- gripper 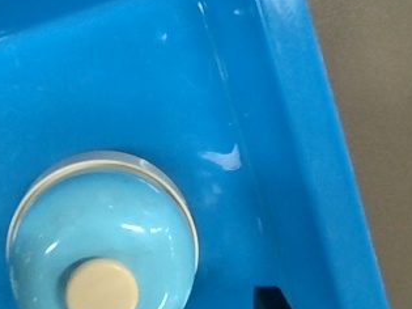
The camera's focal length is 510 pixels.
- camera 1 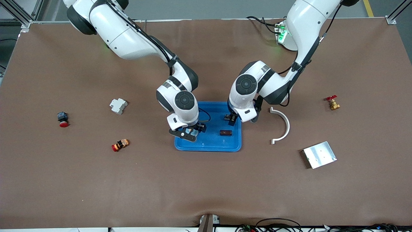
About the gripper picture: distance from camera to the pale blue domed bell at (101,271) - 13.9 centimeters
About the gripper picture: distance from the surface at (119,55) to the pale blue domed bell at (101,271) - 7.0 centimeters
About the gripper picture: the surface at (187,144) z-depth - 17.5 centimeters
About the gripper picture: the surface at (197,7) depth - 16.3 centimeters
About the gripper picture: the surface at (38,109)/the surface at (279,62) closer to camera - the surface at (279,62)
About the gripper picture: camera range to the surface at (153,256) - 14.7 centimeters
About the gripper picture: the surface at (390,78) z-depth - 18.5 centimeters
